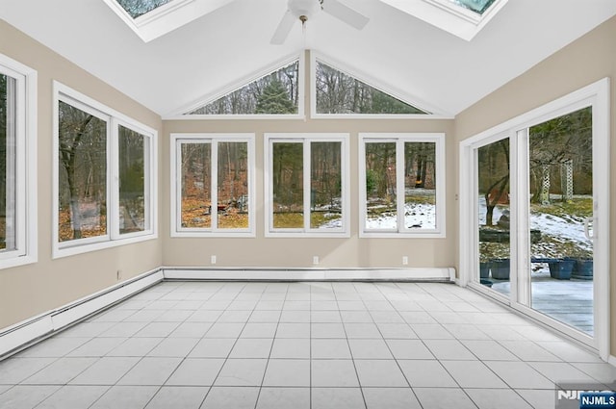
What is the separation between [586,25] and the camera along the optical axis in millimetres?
2730

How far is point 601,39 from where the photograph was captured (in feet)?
8.77

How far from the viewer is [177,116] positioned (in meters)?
5.58

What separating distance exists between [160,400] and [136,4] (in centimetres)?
347

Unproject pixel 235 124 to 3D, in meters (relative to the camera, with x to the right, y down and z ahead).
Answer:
(-1.17, -1.29, 5.59)

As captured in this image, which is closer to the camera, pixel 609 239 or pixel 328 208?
pixel 609 239

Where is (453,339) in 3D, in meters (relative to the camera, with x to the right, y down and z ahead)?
(1.32, 1.22, 3.15)

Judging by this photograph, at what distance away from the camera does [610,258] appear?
2609mm

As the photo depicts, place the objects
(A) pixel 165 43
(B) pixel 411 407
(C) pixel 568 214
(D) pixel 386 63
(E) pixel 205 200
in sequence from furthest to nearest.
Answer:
1. (E) pixel 205 200
2. (D) pixel 386 63
3. (A) pixel 165 43
4. (C) pixel 568 214
5. (B) pixel 411 407

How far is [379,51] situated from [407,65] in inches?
16.5

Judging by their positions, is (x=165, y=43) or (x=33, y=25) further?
(x=165, y=43)

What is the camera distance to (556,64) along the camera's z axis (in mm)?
3146

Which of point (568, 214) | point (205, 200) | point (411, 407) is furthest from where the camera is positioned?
point (205, 200)

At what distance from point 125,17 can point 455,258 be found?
17.4 ft

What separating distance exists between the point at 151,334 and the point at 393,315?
2477 mm

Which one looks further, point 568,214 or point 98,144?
point 98,144

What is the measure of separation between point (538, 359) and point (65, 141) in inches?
187

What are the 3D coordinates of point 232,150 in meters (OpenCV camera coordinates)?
(-1.23, -0.88, 5.64)

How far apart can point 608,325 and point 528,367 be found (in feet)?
2.30

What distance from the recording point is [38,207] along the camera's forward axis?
308 centimetres

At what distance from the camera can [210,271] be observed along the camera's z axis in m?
5.54

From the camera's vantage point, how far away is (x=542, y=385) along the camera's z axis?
7.68 ft

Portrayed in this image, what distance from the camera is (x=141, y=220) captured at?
16.8ft
